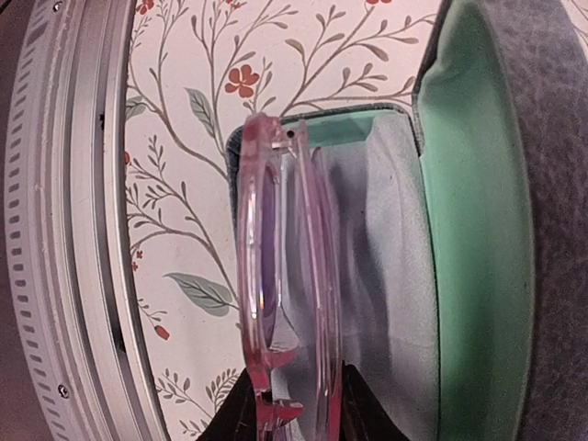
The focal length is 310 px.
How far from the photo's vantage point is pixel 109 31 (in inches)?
5.69

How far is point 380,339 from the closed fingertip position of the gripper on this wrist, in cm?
3.8

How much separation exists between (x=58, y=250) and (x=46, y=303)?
39mm

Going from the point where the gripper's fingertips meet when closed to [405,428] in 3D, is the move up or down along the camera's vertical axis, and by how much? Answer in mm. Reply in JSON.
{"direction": "down", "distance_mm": 39}

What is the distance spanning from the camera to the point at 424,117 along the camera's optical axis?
111 millimetres

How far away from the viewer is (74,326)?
5.70 inches

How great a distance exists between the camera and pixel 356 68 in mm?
117

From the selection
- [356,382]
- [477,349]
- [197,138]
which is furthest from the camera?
[197,138]

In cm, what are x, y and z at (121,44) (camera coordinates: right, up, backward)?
(-10.0, 10.0, -14.2)

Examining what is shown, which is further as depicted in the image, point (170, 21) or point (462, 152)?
point (170, 21)

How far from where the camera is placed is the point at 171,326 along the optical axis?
132 mm

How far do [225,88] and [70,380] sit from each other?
19.7cm

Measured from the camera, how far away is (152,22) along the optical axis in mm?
137

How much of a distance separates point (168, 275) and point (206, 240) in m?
0.026

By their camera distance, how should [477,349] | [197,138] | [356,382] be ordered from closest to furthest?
[356,382]
[477,349]
[197,138]

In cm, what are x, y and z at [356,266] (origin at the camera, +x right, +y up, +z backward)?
(2.3, -1.8, -11.5)

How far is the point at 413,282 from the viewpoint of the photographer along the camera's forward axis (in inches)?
4.35

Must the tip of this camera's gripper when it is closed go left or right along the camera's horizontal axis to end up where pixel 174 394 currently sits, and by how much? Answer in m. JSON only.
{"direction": "left", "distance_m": 0.062}

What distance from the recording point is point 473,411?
10.6 cm

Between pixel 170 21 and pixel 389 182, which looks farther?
pixel 170 21

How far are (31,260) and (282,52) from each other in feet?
0.638

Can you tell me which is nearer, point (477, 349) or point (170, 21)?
point (477, 349)

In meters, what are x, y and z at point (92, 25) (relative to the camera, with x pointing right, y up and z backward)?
(-0.133, 0.126, -0.148)

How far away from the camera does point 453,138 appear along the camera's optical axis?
0.109 meters

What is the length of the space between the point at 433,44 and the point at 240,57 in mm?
85

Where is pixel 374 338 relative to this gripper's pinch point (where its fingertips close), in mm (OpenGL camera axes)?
(29, 6, -20)
